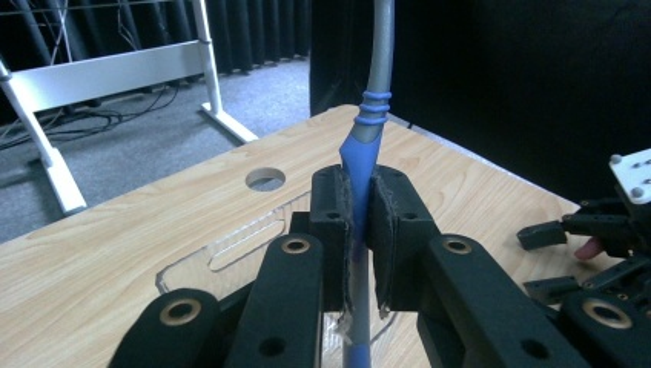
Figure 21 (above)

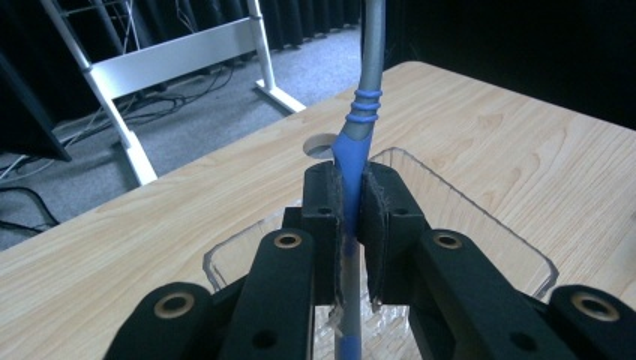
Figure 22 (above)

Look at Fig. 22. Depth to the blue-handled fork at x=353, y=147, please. 0.099 m
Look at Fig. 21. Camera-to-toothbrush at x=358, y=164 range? 0.100 m
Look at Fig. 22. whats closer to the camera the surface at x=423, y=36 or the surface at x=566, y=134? The surface at x=566, y=134
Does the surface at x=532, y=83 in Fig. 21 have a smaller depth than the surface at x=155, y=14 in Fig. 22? Yes
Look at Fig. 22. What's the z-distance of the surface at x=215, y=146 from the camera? 1.414 m
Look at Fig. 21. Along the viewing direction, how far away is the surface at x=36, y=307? 0.273 m
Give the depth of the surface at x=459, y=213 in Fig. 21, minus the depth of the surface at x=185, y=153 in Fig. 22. -1.010 m
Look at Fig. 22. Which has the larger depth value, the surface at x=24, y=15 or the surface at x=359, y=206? The surface at x=24, y=15
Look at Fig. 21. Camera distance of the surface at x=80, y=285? 0.290 m
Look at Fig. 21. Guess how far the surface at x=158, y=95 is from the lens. 1.910 m
